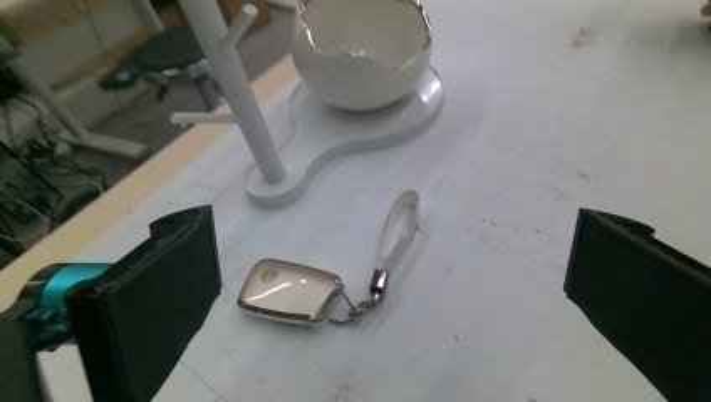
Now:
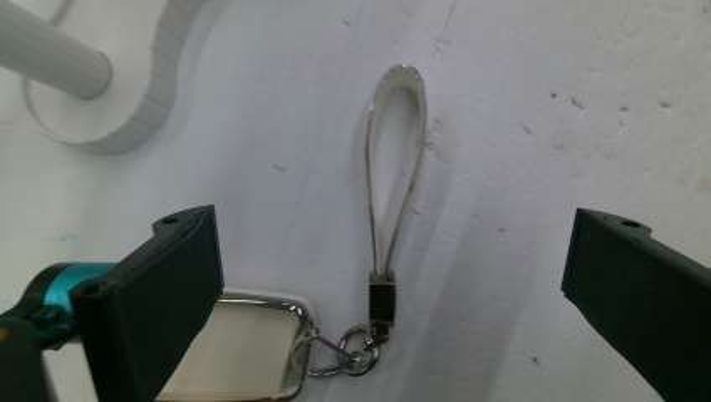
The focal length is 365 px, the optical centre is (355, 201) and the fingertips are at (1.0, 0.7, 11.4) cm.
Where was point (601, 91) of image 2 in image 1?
[506, 221]
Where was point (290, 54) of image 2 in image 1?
[363, 185]
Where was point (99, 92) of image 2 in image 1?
[276, 181]
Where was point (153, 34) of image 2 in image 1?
[308, 165]
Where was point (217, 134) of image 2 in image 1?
[320, 209]
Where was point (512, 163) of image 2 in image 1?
[458, 243]
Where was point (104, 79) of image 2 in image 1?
[280, 176]
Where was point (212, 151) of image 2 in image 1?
[315, 215]
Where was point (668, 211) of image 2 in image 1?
[535, 277]
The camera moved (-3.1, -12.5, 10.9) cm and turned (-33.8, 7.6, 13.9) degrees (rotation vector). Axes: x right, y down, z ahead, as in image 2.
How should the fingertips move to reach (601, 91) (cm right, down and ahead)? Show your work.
In image 1: (506, 221)
Lens distortion: small
Corrected for the turn = (506, 221) rotated by (33.8, -7.6, -13.9) degrees = (445, -48)
Disparity in x = 445 − 601 = -156 px
Pixels from centre = 445 − 355 = 90 px
Depth = (focal length × move right − pixels from centre × move ahead) / disparity = (365 × (-3.1) − 90 × 10.9) / (-156) = (-1131.5 − 981) / (-156) = -2112.5 / (-156) = 13.5 cm
Right of the camera = (x − centre x) × depth / focal length = (601 − 355) × 13.5 / 365 = 9.1 cm
Down from the camera = (y − centre y) × depth / focal length = (91 − 201) × 13.5 / 365 = -4.1 cm
From the fingertips = (right, down, depth) − fingertips = (9.1, -4.1, 13.5) − (1.0, 0.7, 11.4) = (8.1, -4.8, 2.1) cm
Between the fingers? no
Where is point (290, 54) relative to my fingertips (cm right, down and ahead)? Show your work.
In image 1: (363, 185)
Lens distortion: small
Corrected for the turn = (363, 185) rotated by (33.8, -7.6, -13.9) degrees = (273, -61)
Disparity in y = -61 − 54 = -115 px
Pixels from centre = -61 − 201 = -262 px
Depth = (focal length × move down − pixels from centre × move ahead) / disparity = (365 × (-12.5) − (-262) × 10.9) / (-115) = (-4562.5 − (-2855.8)) / (-115) = -1706.7 / (-115) = 14.8 cm
Right of the camera = (x − centre x) × depth / focal length = (290 − 355) × 14.8 / 365 = -2.6 cm
Down from the camera = (y − centre y) × depth / focal length = (54 − 201) × 14.8 / 365 = -6.0 cm
From the fingertips = (right, down, depth) − fingertips = (-2.6, -6.0, 14.8) − (1.0, 0.7, 11.4) = (-3.6, -6.7, 3.4) cm
Between the fingers? no
